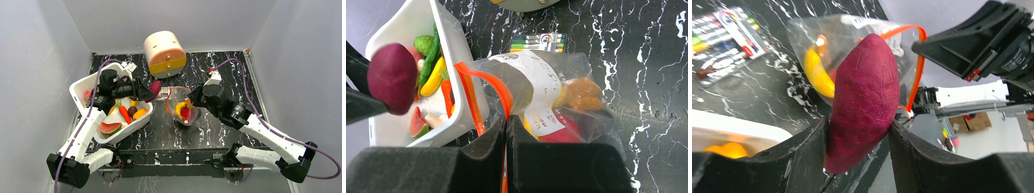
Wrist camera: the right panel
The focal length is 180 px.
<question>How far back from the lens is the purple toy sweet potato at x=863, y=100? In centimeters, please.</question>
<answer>~11.3 cm.</answer>
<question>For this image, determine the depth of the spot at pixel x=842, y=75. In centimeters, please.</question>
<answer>~11.7 cm.</answer>
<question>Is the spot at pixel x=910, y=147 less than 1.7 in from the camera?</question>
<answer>No.</answer>
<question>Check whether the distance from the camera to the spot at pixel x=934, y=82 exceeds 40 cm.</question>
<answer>Yes.</answer>
